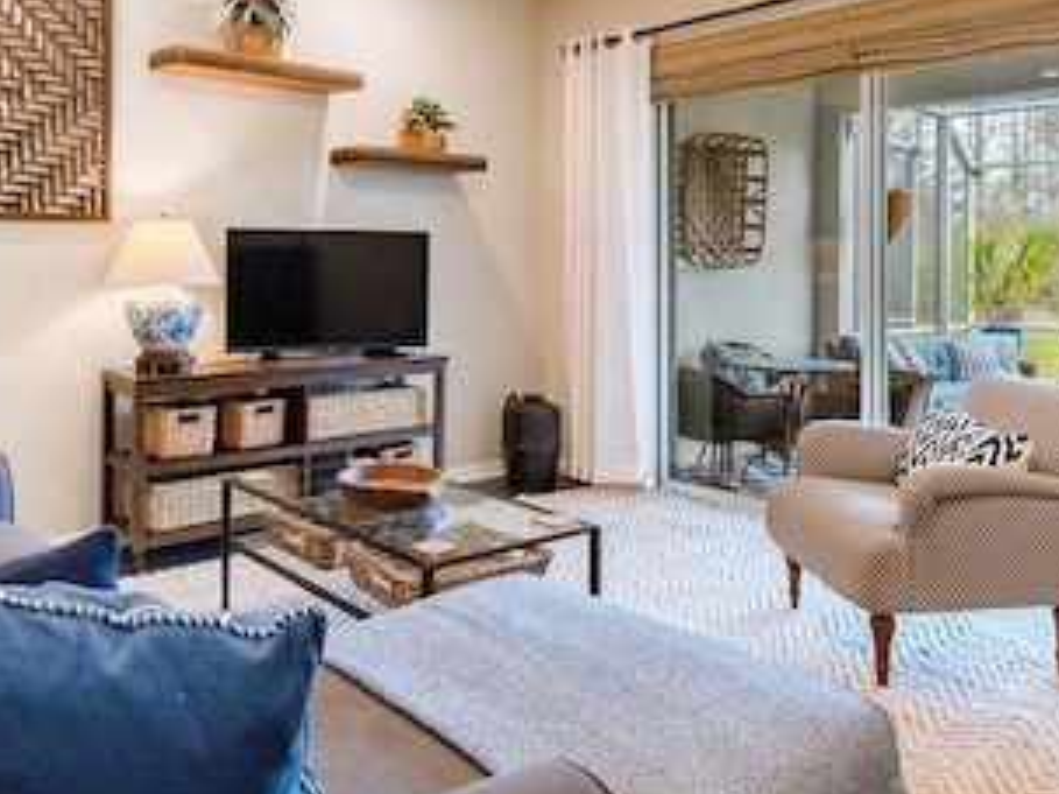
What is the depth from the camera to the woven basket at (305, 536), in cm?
277.8
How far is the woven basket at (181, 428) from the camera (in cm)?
373.0
